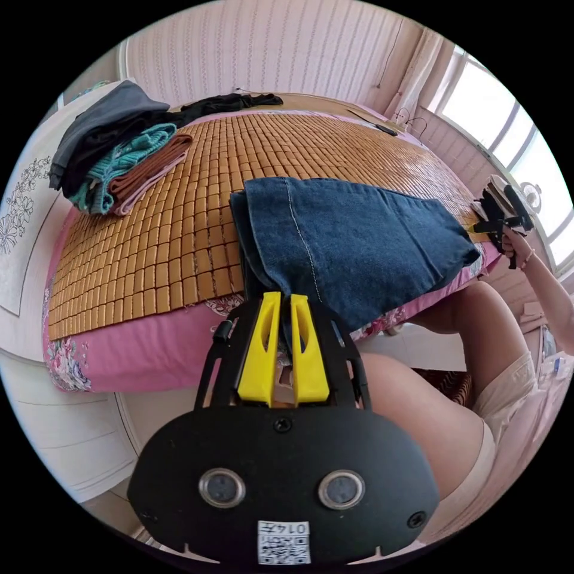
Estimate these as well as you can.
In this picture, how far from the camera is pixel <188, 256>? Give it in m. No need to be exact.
0.25
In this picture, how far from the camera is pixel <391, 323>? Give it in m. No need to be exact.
0.29
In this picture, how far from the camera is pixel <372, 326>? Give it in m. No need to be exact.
0.27
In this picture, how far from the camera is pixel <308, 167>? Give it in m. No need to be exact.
0.37
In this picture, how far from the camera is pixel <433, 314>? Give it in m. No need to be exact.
0.51
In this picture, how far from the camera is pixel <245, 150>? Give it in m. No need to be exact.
0.38
